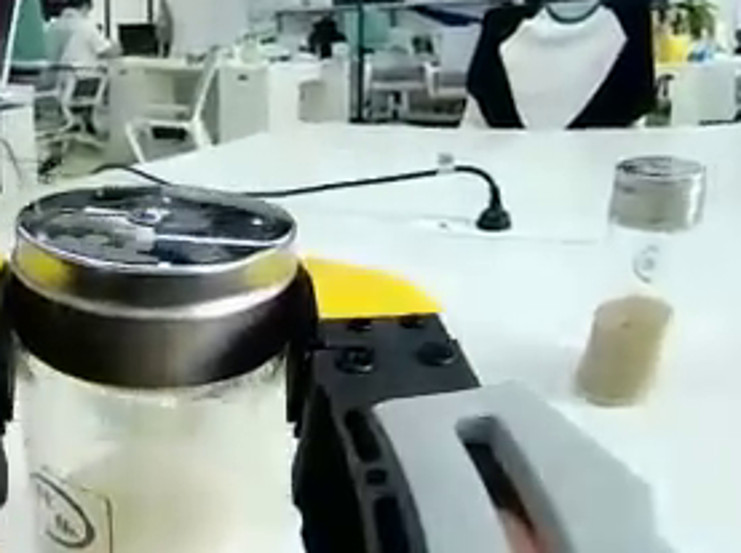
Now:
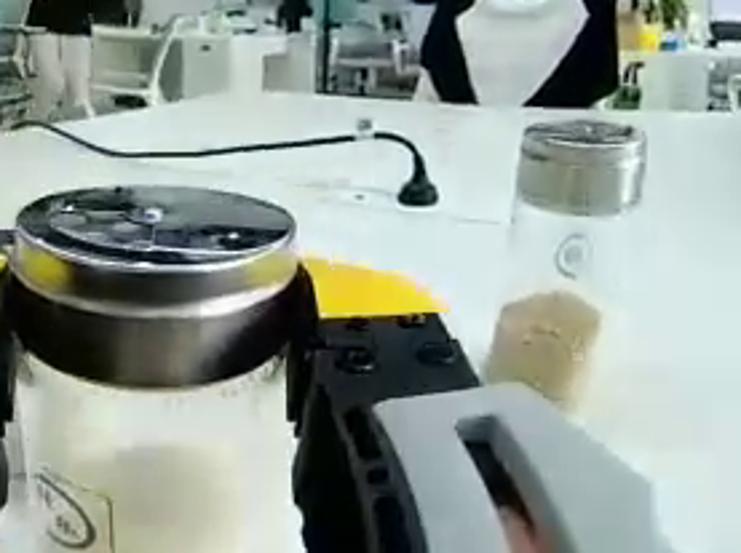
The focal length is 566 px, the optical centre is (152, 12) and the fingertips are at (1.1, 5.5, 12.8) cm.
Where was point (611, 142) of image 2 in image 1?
[683, 174]
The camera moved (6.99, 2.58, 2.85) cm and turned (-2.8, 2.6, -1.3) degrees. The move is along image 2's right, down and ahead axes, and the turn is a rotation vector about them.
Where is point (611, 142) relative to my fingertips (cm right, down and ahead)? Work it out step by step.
Match in image 1: (683, 174)
Lens distortion: too large to triangulate
Estimated depth ≈ 14.3 cm
Right of the camera ≈ 15.8 cm
Down from the camera ≈ 4.5 cm
Offset = (right, down, depth) − fingertips = (15.8, 4.5, 14.3) − (1.1, 5.5, 12.8) = (14.7, -1.0, 1.5) cm
If I closed now, would that point be between the fingertips? no
